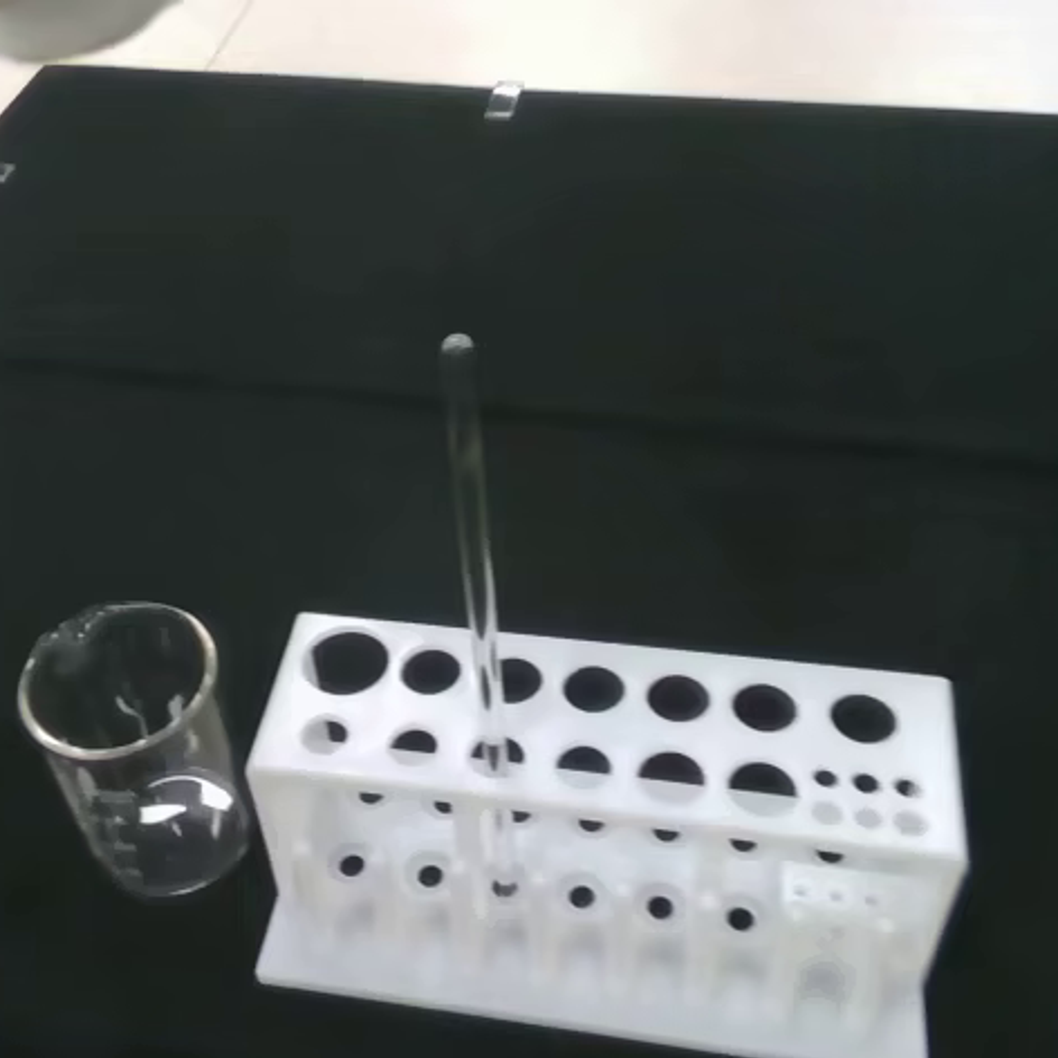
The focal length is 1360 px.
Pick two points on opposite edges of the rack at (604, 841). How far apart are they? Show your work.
Actual size ≈ 22.7 cm
Edges: (253, 795), (960, 882)
Size in the image = √((960 − 253)² + (882 − 795)²) = 712 px
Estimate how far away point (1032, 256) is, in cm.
78.5
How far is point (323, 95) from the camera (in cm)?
96.8
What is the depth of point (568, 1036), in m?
0.475
